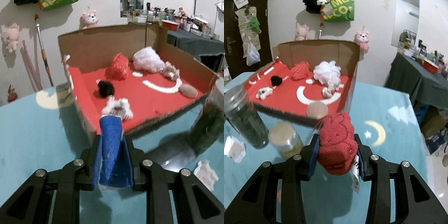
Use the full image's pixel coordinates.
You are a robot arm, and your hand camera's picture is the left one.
What's the actual width across the black pompom at pixel column 106, row 88? Roughly is fine. Say it as you would aloud.
=> thirty-six millimetres
distance camera the black pompom at pixel column 106, row 88
Roughly is fine. Say it as you would aloud.
=> two hundred seventy-four millimetres
